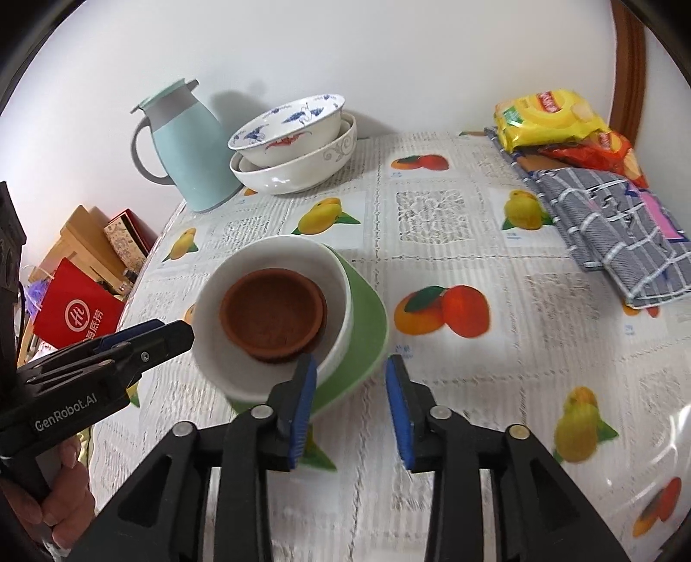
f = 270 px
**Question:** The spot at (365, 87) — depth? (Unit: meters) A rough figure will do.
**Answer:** 0.36

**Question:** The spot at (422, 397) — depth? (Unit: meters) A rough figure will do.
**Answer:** 0.09

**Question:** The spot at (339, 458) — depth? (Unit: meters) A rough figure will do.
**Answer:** 0.17

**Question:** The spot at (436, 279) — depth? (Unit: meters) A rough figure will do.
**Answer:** 0.24

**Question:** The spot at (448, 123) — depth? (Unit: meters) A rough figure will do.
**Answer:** 0.39

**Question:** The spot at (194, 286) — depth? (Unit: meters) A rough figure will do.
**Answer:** 0.31

